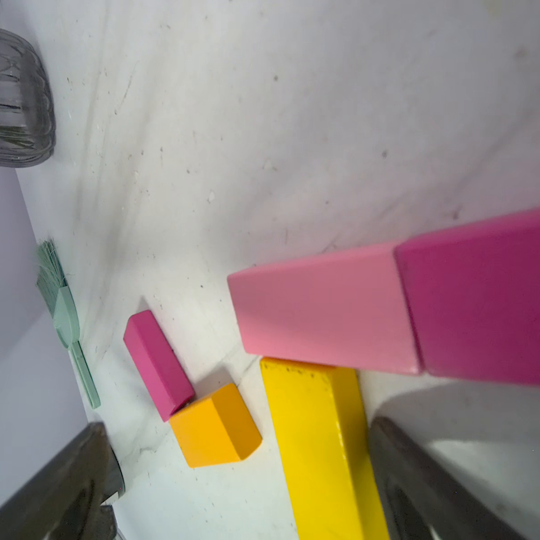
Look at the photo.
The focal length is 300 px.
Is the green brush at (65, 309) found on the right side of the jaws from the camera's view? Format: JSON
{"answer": false}
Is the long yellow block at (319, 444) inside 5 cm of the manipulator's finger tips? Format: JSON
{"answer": true}
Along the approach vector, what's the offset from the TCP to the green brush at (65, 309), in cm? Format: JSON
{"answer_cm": 23.7}
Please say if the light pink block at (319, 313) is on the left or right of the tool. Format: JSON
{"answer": "right"}
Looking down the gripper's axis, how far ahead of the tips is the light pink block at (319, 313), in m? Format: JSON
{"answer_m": 0.008}
